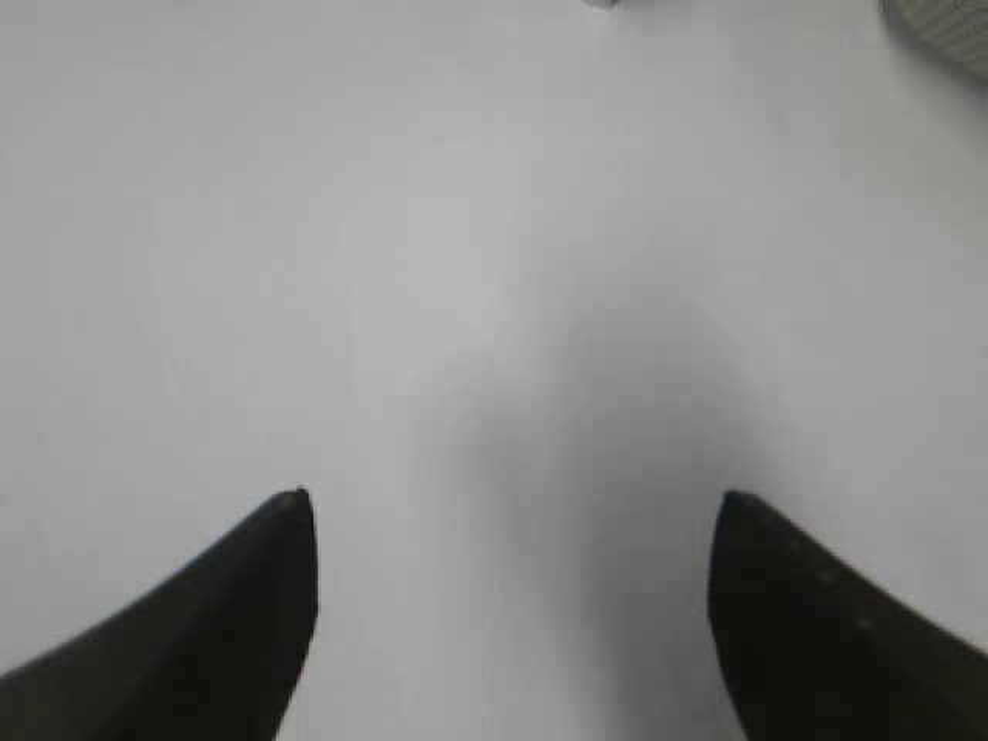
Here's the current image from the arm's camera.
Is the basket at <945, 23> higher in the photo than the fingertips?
yes
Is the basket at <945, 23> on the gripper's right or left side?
right
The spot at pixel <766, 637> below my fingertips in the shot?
yes
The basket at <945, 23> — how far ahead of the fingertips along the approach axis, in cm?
approximately 18.8 centimeters
